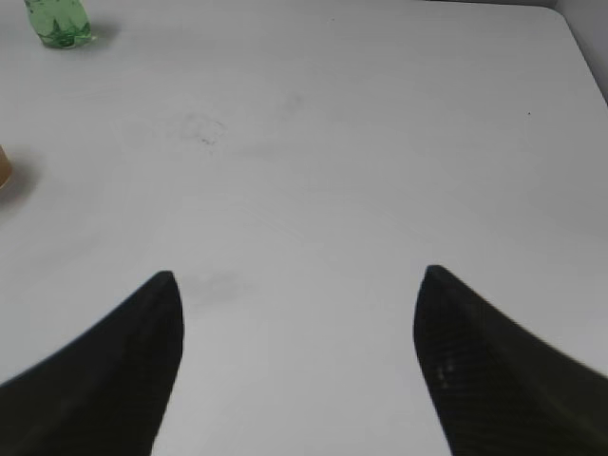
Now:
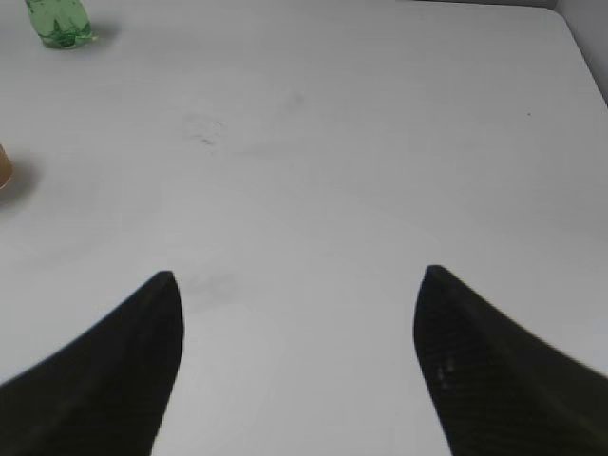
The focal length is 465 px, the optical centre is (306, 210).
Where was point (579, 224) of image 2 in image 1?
[577, 223]
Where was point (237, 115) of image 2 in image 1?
[236, 114]
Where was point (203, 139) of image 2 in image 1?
[202, 138]
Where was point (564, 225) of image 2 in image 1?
[563, 224]
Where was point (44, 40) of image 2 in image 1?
[43, 40]
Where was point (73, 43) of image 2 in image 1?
[72, 43]
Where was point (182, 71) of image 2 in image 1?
[182, 71]
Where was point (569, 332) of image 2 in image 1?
[568, 332]
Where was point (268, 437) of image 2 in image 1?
[266, 436]
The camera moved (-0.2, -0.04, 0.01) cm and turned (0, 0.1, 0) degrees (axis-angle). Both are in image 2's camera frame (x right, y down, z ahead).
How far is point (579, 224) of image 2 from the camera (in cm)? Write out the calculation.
Match in image 1: (577, 223)
Lens distortion: small
Corrected for the turn = (577, 223) rotated by (0, -0.1, 0) degrees = (576, 223)
Parallax in x = 576 - 579 = -3 px, too small to triangulate
Depth ≈ 39.6 cm
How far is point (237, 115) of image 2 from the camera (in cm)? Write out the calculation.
Match in image 1: (236, 114)
Lens distortion: small
Corrected for the turn = (236, 114) rotated by (0, -0.1, 0) degrees = (235, 114)
Parallax in x = 235 - 237 = -2 px, too small to triangulate
Depth ≈ 48.0 cm
